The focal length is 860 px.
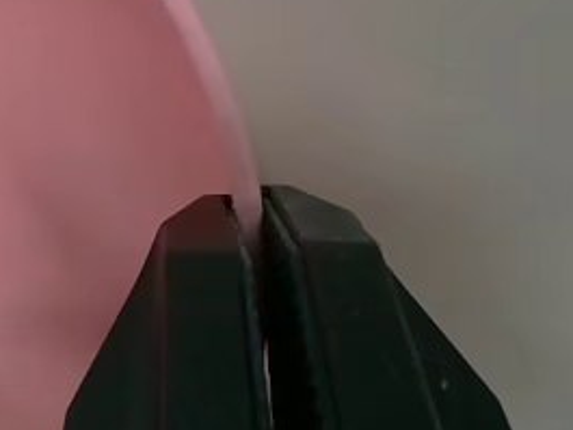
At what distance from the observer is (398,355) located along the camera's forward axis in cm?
7.0

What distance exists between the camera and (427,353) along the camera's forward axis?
72 millimetres

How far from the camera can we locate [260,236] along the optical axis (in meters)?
0.091

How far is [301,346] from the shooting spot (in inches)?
2.81

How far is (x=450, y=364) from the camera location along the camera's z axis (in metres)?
0.072

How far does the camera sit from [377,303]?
0.074 metres

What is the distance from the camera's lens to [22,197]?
137 millimetres

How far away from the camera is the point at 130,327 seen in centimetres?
7.1
